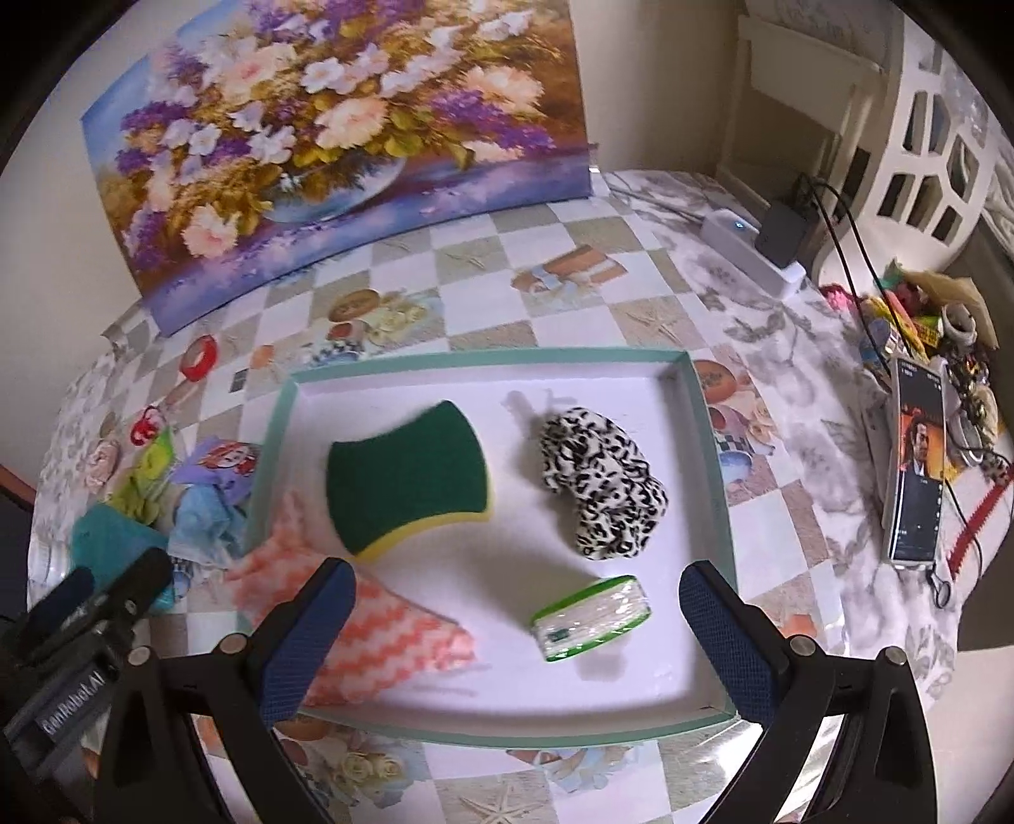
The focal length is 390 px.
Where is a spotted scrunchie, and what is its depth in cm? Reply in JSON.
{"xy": [603, 485], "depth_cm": 19.9}
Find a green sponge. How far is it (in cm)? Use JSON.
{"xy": [409, 476], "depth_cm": 21.4}
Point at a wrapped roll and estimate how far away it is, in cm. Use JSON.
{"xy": [593, 618], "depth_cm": 14.3}
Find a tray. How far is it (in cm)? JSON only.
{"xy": [705, 446], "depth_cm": 21.8}
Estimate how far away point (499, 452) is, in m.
0.248
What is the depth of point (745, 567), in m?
0.204
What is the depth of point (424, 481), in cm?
21.2
